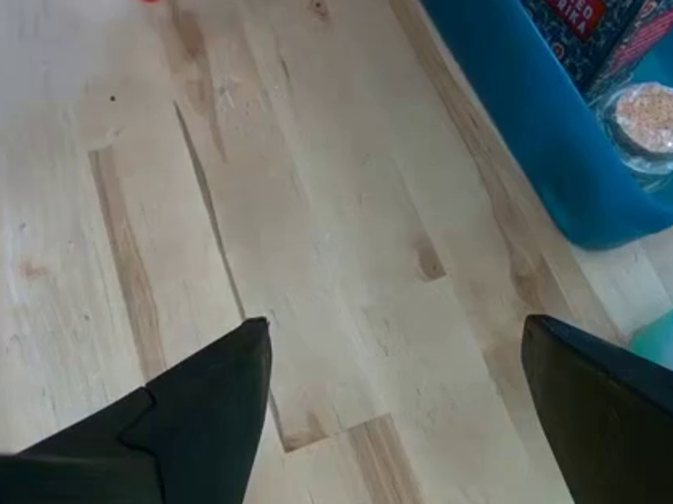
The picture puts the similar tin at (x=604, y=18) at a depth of 7.8 inches.
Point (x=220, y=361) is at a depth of 3.3 inches.
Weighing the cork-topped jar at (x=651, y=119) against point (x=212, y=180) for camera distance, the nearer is the cork-topped jar at (x=651, y=119).
